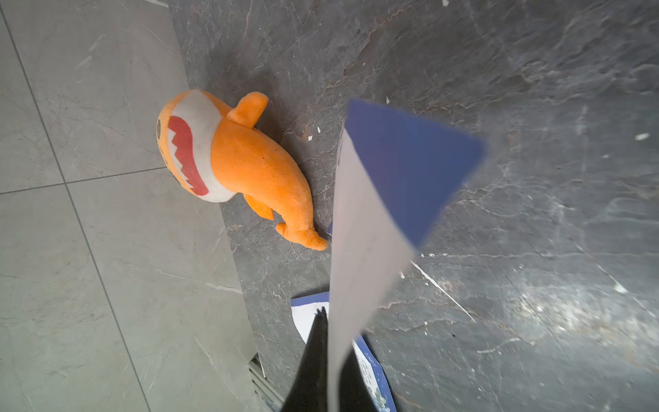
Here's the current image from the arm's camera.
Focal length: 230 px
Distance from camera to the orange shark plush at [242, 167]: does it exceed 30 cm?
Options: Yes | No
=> No
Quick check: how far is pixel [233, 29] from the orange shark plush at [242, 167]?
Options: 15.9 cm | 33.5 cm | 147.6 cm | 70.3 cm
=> 15.9 cm
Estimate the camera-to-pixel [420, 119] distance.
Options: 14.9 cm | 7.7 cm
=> 14.9 cm
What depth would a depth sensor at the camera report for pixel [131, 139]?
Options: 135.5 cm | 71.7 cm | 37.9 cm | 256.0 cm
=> 37.9 cm
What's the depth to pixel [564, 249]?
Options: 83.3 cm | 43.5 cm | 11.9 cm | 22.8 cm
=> 11.9 cm
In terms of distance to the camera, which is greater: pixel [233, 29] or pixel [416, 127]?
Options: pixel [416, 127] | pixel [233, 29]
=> pixel [233, 29]
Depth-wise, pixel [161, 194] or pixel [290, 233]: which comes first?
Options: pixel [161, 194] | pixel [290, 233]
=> pixel [290, 233]
